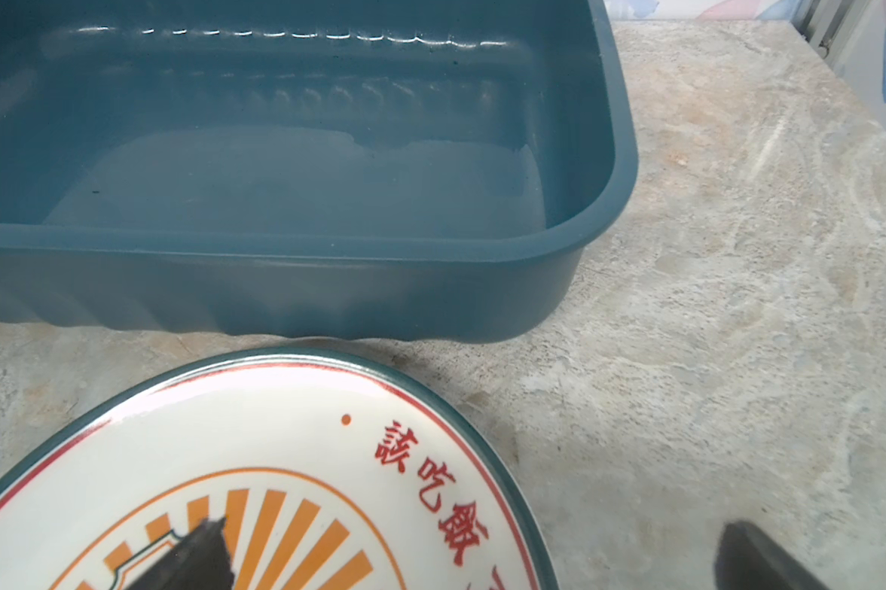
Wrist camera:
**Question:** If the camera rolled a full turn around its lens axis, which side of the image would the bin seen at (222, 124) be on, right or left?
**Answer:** Left

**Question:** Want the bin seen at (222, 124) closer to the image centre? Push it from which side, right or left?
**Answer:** Left

